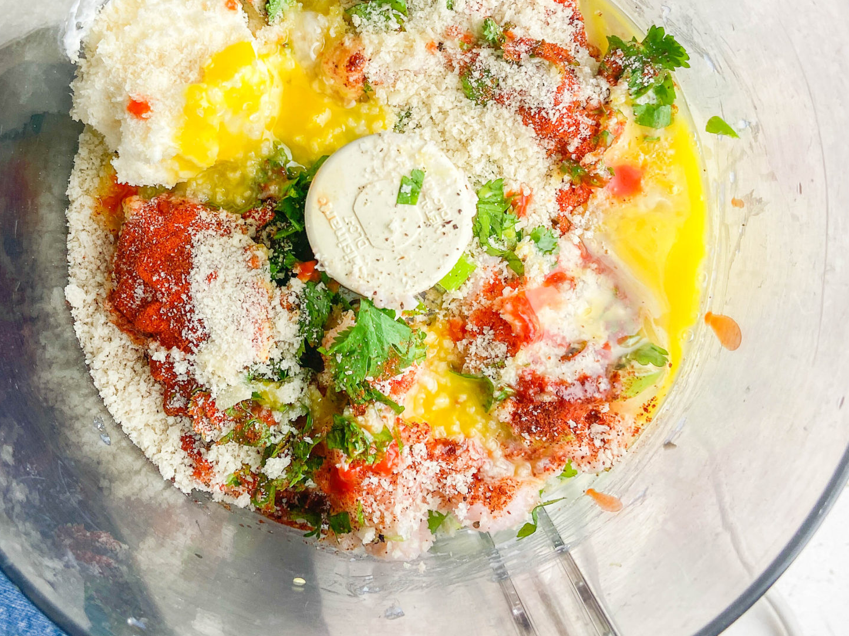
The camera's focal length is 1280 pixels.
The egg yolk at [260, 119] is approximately 1.5 inches in width.
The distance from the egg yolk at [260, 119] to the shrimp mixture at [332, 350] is 2.4 inches.
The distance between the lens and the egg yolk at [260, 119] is 12.6 inches.
